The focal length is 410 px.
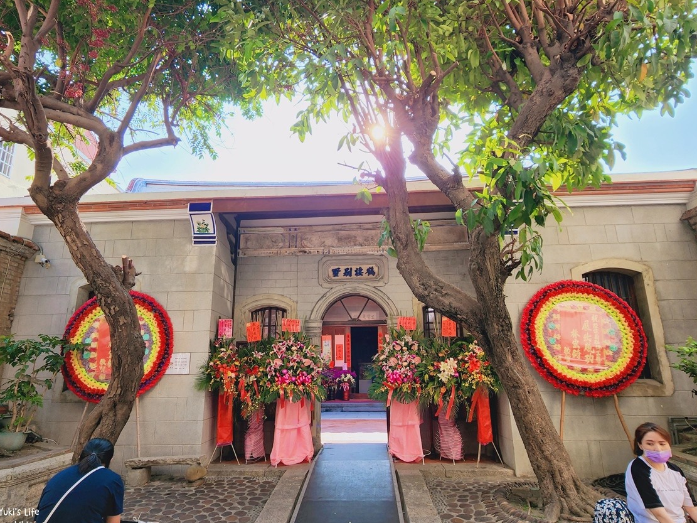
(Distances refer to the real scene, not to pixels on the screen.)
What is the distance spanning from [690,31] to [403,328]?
4.55 meters

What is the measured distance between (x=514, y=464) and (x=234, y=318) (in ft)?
15.6

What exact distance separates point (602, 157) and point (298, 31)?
3.29 meters

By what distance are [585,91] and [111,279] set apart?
499cm

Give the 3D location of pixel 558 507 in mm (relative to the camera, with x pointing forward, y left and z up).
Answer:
(3750, -1916, -2244)

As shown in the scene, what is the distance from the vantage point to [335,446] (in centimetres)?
738

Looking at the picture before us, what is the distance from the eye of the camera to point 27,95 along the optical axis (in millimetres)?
3440

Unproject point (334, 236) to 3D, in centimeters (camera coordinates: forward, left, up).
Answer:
(719, 24, 43)

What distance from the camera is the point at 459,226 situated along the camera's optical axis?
281 inches

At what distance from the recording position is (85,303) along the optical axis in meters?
6.09

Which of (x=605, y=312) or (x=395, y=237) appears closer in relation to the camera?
(x=395, y=237)

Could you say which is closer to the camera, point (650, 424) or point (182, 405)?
point (650, 424)

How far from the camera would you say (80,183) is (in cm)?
376

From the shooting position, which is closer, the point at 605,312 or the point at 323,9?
the point at 323,9

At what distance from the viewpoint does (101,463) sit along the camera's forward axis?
2.33 m

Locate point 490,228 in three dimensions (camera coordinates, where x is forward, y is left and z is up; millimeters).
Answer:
(3024, -1041, 237)

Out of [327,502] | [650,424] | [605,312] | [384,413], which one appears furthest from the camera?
[384,413]

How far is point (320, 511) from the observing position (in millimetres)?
4355

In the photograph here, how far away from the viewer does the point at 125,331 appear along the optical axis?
3.79m

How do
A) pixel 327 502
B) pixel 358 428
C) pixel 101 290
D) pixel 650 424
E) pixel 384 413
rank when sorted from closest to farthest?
pixel 650 424
pixel 101 290
pixel 327 502
pixel 358 428
pixel 384 413

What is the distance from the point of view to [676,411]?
17.4 feet

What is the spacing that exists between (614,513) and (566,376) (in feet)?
9.75

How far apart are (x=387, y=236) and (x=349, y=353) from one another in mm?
9333
